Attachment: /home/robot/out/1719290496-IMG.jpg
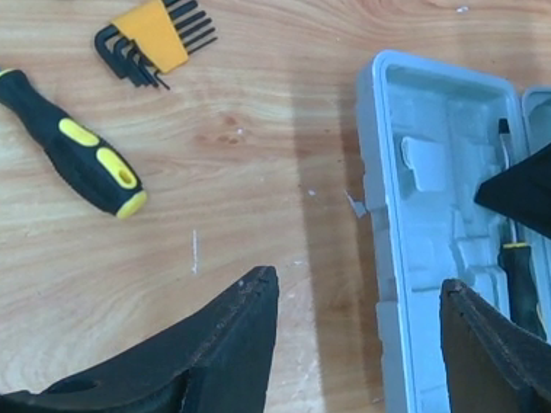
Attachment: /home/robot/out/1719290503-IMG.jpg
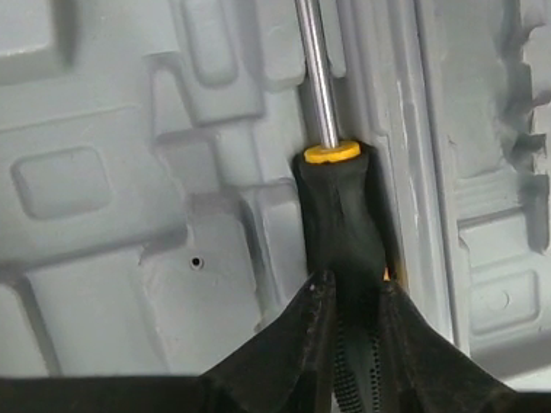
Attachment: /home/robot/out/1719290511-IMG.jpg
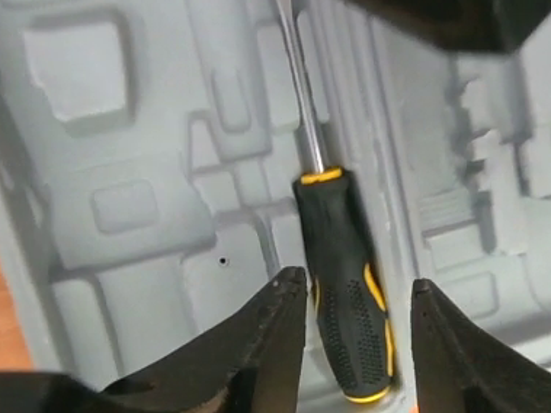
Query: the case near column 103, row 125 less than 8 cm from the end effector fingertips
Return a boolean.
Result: false
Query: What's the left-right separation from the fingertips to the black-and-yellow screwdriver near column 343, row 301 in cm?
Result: 0.5 left
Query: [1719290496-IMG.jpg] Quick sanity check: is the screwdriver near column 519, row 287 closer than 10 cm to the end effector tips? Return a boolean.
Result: false
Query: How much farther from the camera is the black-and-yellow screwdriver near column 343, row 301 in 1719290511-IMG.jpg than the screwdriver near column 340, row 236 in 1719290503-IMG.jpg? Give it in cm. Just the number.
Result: 5.6
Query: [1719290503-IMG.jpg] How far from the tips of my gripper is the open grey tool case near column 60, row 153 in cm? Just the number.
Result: 8.0
